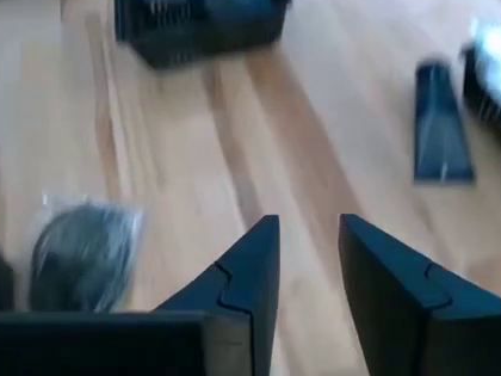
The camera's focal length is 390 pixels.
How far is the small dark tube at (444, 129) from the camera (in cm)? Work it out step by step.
Physical size ~ 9.7 cm
Opposite edges: (444, 63), (444, 182)
Size in the image = 182 - 63 = 119 px
Depth = focal length * physical size / size in the image = 390 * 9.7 / 119 = 31.8 cm
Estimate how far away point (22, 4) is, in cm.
44.6
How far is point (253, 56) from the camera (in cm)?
37.4
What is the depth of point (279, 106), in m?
0.34
